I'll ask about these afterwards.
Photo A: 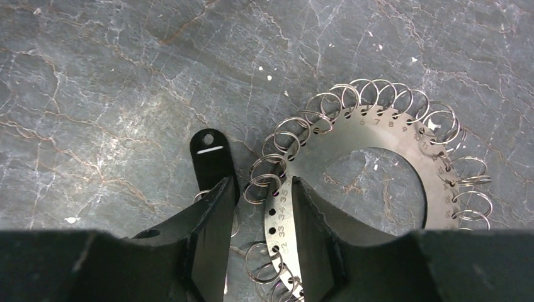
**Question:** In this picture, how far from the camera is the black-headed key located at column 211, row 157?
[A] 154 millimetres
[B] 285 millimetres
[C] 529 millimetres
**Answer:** [A] 154 millimetres

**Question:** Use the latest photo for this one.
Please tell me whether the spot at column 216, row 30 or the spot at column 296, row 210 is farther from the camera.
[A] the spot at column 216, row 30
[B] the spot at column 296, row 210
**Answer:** [A] the spot at column 216, row 30

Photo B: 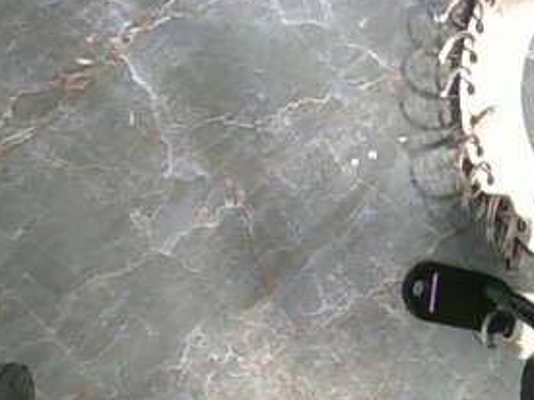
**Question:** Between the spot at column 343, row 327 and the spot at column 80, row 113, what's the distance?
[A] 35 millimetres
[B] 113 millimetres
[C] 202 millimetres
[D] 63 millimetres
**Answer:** [B] 113 millimetres

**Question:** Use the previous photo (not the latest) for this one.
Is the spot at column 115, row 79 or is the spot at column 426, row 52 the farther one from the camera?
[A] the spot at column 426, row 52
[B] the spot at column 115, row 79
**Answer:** [A] the spot at column 426, row 52

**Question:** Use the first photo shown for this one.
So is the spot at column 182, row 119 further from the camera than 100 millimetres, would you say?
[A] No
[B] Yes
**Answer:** [B] Yes

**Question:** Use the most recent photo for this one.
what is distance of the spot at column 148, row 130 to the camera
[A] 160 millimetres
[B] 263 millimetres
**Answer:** [B] 263 millimetres

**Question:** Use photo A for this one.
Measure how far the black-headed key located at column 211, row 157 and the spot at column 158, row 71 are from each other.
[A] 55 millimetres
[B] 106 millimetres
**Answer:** [A] 55 millimetres

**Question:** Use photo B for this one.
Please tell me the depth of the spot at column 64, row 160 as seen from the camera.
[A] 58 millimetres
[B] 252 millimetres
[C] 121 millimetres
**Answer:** [B] 252 millimetres

